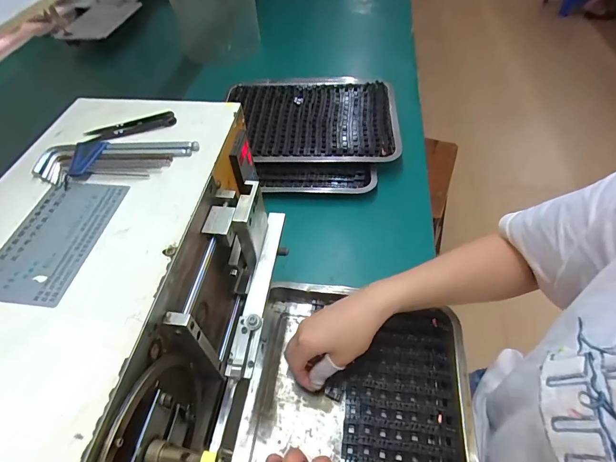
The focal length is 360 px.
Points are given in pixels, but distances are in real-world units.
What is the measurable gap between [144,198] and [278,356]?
0.269 meters

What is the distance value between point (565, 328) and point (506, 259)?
0.425ft

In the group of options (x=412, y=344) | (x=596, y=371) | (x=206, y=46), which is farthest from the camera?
(x=206, y=46)

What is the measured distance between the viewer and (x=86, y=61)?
118.2 cm

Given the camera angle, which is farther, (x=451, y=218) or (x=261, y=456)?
(x=451, y=218)

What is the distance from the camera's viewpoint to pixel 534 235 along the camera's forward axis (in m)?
0.367

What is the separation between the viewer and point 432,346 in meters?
0.467

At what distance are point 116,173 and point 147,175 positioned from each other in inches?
1.26

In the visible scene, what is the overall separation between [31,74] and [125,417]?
139.6cm

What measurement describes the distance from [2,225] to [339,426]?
405 millimetres

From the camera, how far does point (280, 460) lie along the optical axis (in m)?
0.314

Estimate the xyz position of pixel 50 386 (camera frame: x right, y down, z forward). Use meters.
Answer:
(-0.167, 0.101, 0.235)

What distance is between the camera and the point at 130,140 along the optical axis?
0.388 metres

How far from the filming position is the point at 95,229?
318mm

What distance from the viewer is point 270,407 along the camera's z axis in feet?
1.450

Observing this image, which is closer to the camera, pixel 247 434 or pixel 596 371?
pixel 596 371

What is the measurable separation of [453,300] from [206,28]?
96.8 cm

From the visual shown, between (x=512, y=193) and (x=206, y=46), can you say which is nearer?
(x=206, y=46)

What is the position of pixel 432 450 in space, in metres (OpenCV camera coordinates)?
(0.137, 0.241, 0.396)

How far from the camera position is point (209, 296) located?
0.388 m

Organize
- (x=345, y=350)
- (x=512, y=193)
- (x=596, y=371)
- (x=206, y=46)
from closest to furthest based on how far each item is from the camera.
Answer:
1. (x=596, y=371)
2. (x=345, y=350)
3. (x=206, y=46)
4. (x=512, y=193)

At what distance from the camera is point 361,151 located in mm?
688

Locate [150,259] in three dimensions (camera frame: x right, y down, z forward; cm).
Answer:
(-12.9, 2.3, 29.7)
